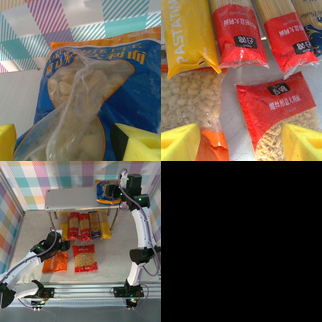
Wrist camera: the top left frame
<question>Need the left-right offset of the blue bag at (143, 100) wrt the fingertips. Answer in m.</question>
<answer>0.073 m right</answer>
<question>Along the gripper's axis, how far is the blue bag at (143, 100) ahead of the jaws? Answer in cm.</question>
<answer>approx. 3.1 cm</answer>
